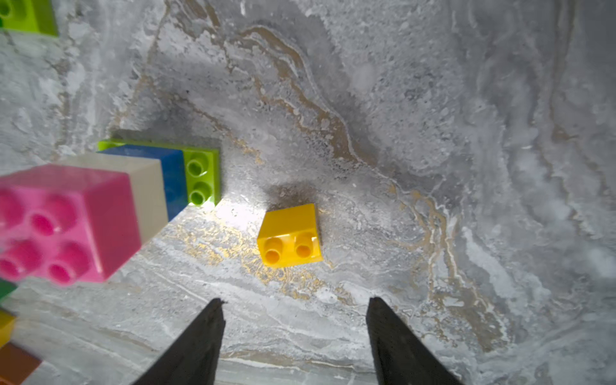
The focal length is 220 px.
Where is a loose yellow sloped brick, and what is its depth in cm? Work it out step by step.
Location: (290, 235)
Edges: (256, 243), (317, 232)
Apparent size = sqrt((317 - 256)**2 + (243 - 232)**2) = 62 px
Actual size ~ 3.3 cm
Distance = focal length * actual size / apparent size = 220 * 3.3 / 62 = 11.7 cm
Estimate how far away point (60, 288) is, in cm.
16.6
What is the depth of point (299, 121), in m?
0.12
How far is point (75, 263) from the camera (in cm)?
6.9
